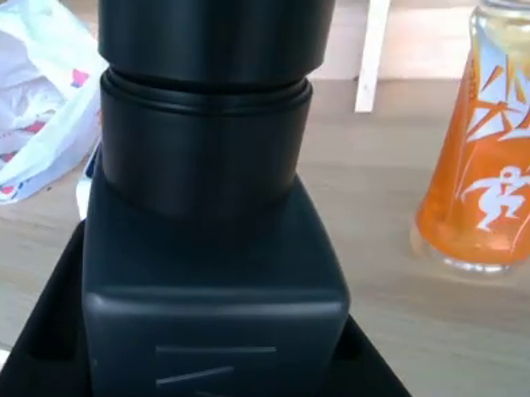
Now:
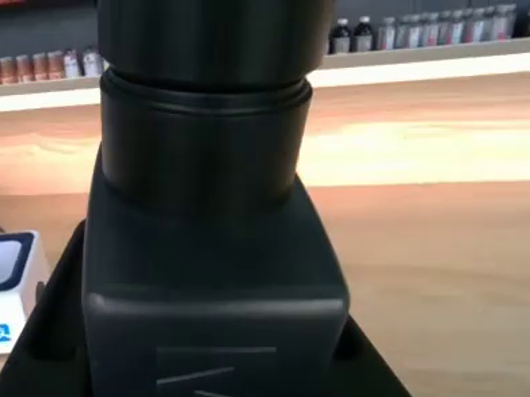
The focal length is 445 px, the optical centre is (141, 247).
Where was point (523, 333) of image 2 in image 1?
out of view
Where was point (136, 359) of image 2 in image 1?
on the gripper
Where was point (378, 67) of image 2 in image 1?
out of view
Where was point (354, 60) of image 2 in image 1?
out of view
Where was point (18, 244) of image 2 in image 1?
hidden
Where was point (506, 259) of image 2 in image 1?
out of view
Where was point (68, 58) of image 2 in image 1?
out of view
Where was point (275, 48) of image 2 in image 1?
on the gripper
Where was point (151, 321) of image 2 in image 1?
on the gripper
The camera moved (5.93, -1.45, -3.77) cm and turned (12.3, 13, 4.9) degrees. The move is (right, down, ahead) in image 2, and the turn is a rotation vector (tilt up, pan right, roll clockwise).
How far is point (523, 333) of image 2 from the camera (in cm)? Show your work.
Match in image 1: out of view, so can't triangulate
Estimated depth: about 34.6 cm
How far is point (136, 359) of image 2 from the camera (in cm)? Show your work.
Match in image 1: it moves with the camera, so can't triangulate
Estimated depth: about 6.5 cm
